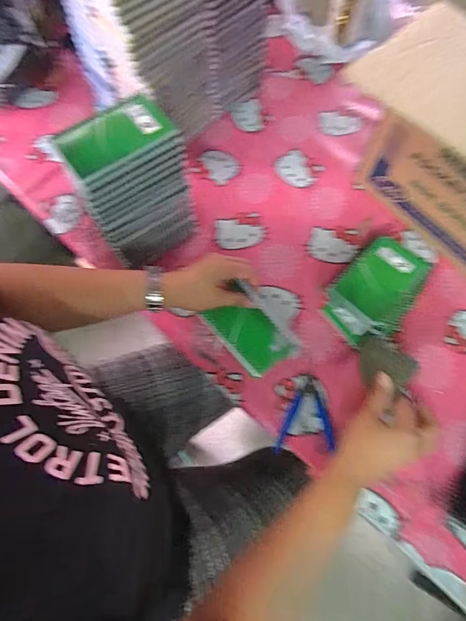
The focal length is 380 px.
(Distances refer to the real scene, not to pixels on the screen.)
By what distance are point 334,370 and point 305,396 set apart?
57 mm

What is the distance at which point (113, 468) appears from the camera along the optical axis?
0.27 m

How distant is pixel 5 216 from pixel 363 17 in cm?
109.8

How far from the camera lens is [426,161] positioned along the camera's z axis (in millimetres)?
537

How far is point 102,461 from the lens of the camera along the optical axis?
0.28m

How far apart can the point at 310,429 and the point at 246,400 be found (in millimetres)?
98

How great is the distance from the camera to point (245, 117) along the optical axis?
740 millimetres

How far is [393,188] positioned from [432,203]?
0.228 feet

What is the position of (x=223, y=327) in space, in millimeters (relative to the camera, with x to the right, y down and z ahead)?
(-15, 25, 571)

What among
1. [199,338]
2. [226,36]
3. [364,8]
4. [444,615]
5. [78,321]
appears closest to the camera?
[78,321]

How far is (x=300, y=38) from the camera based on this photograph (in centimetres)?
79.0

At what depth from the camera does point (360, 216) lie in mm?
655

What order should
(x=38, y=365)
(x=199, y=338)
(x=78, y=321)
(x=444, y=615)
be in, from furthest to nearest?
1. (x=444, y=615)
2. (x=199, y=338)
3. (x=78, y=321)
4. (x=38, y=365)

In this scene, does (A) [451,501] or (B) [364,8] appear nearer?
(A) [451,501]

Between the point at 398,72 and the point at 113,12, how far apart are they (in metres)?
0.36

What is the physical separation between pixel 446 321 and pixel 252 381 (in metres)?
0.32

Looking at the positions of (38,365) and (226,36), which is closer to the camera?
(38,365)

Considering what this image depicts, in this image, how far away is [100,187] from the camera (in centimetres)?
44.5

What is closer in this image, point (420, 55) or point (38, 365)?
point (38, 365)

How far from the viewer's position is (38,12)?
778 millimetres

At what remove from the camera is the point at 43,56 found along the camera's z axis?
70.4 centimetres

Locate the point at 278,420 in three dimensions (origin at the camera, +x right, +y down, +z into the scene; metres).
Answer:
(0.064, 0.155, 0.532)

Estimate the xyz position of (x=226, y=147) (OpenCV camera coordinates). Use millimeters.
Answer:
(-12, -305, 707)
